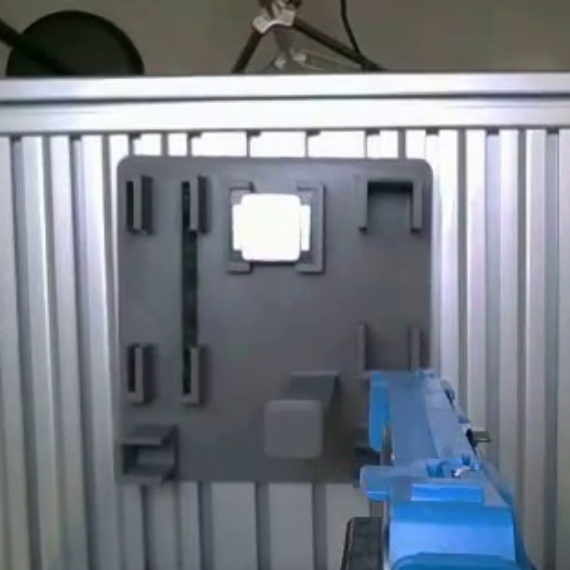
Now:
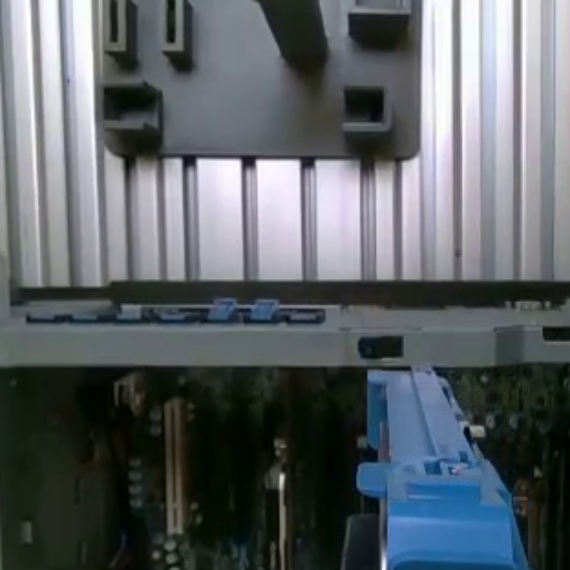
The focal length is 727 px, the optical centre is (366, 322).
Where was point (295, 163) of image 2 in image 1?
[306, 485]
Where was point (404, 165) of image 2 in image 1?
hidden
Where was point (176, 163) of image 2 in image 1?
[191, 486]
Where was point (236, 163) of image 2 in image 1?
[249, 484]
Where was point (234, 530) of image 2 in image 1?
out of view
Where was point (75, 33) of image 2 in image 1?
[94, 365]
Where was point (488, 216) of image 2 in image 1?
hidden
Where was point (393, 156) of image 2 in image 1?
hidden
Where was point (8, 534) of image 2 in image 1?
out of view
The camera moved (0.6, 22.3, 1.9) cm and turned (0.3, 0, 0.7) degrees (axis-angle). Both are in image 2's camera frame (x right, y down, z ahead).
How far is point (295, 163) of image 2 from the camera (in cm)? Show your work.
Match in image 1: (306, 485)
Lens distortion: small
Corrected for the turn = (306, 485) rotated by (-0.3, 0, -0.7) degrees = (308, 490)
Shift in y = 490 - 163 = 327 px
Pixels from centre = 490 - 322 = 168 px
Depth = (focal length · move down - pixels from centre · move ahead) / shift = (727 · 22.3 - 168 · 1.9) / 327 = (16212.1 - 319.2) / 327 = 15892.9 / 327 = 48.6 cm
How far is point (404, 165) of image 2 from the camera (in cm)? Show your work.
Match in image 1: hidden, so can't triangulate
Depth ≈ 47.9 cm
